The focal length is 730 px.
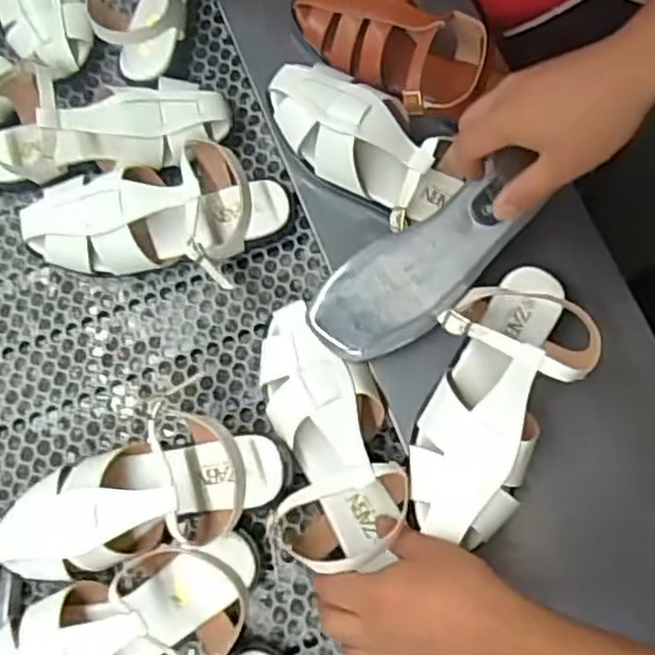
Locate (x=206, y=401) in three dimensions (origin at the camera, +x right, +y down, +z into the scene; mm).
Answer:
(-110, 66, 666)

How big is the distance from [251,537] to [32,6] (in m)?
0.546

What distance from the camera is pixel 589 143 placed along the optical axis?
0.487 metres

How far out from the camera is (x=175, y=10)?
678mm

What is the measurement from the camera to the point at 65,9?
0.706 metres

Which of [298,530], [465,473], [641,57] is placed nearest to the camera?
[641,57]

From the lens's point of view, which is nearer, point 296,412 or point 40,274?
point 296,412

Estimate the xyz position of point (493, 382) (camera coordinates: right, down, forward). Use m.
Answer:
(0.134, 0.043, 0.593)

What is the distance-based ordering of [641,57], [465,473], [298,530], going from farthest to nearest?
[298,530] > [465,473] > [641,57]

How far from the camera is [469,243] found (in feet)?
2.018

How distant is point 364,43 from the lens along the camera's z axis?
27.12 inches

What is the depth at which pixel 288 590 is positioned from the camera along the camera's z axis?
633 mm

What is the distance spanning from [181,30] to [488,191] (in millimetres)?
340

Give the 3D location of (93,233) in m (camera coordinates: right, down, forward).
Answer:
(-0.210, -0.084, 0.644)

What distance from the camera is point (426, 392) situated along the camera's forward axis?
64.2 cm

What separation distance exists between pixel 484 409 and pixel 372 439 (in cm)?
12.1

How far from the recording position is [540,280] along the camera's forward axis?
2.049ft

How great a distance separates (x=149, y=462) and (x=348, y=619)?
208 mm

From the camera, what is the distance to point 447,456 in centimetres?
57.7

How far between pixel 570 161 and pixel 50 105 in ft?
1.465

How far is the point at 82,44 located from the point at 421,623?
0.611 metres

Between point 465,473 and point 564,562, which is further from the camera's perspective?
point 564,562
